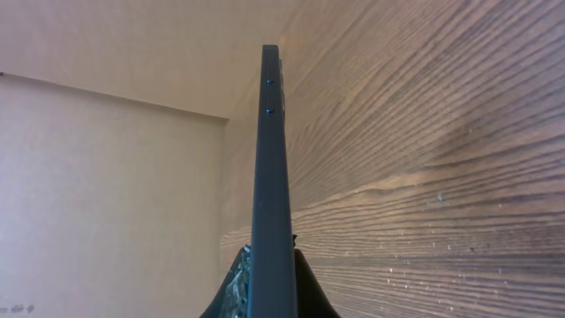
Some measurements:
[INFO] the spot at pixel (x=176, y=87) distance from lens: 79 centimetres.
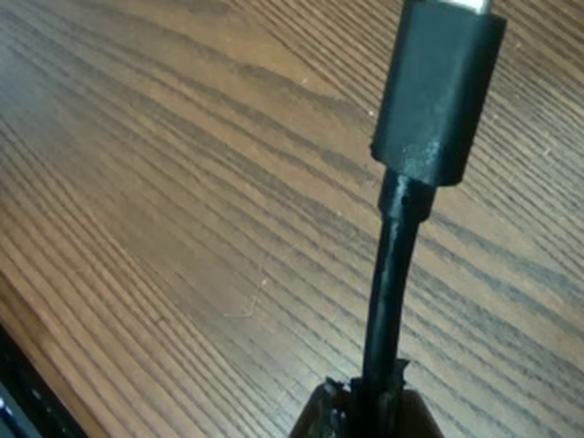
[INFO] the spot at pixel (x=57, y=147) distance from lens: 34 centimetres.
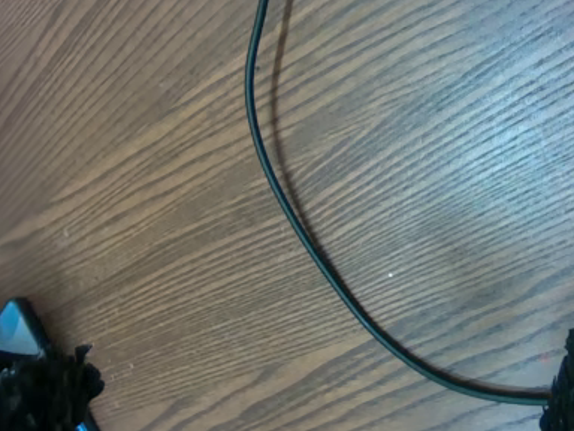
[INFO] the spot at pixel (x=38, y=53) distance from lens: 37 centimetres.
